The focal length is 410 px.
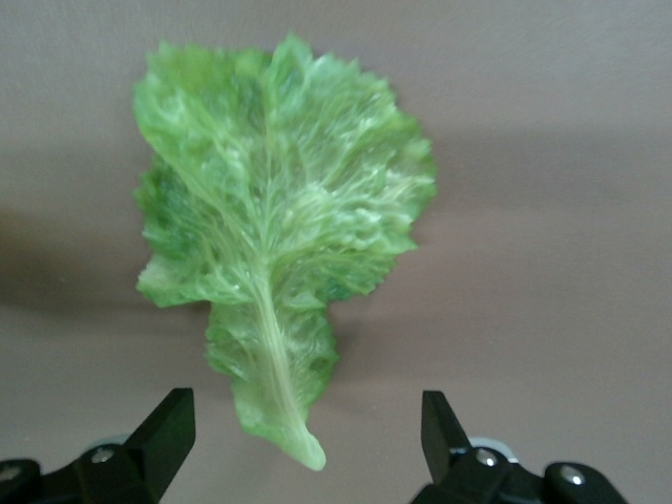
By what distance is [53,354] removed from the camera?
0.197 metres

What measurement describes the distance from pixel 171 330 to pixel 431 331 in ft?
0.408

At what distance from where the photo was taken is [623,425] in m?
0.220

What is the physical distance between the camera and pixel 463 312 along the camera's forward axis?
193 mm

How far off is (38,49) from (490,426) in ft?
0.874

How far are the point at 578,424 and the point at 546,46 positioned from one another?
0.627ft

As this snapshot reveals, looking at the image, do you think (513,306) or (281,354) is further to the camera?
(513,306)

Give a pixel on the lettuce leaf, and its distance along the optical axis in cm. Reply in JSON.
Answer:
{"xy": [275, 251], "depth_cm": 15.8}

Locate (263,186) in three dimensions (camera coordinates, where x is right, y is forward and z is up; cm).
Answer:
(-2.9, 15.3, 2.5)

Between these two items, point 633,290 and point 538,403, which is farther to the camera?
point 538,403

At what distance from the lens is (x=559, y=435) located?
8.72 inches

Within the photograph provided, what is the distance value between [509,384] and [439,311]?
60 millimetres

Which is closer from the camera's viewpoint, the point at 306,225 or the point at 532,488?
the point at 532,488

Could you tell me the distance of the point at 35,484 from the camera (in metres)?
0.099

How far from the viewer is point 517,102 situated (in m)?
0.159

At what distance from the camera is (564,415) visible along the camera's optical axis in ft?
0.710

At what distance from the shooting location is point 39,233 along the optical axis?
0.175 m

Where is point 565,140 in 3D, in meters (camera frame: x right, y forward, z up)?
(0.093, 0.165, 0.047)
